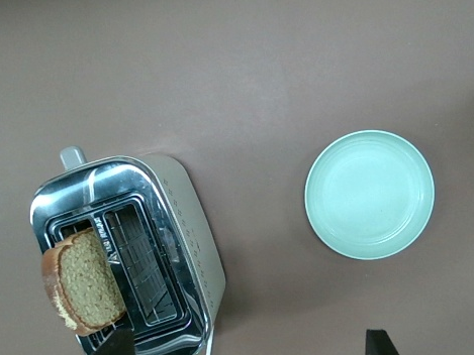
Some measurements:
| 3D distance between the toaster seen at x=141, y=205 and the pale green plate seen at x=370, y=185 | 14 inches. |
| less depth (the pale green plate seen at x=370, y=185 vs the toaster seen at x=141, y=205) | The toaster. |
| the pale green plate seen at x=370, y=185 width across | 8 inches. |
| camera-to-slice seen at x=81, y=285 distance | 16 inches. |
